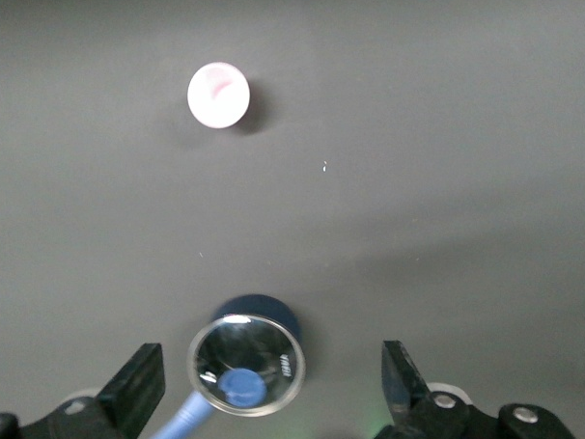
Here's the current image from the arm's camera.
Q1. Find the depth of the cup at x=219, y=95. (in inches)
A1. about 19 in

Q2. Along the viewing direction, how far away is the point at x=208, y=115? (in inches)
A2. about 19 in

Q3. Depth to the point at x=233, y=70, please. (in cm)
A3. about 47 cm

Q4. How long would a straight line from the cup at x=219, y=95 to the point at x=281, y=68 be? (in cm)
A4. about 11 cm

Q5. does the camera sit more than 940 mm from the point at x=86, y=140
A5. no

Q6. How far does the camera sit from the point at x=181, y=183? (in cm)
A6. about 58 cm

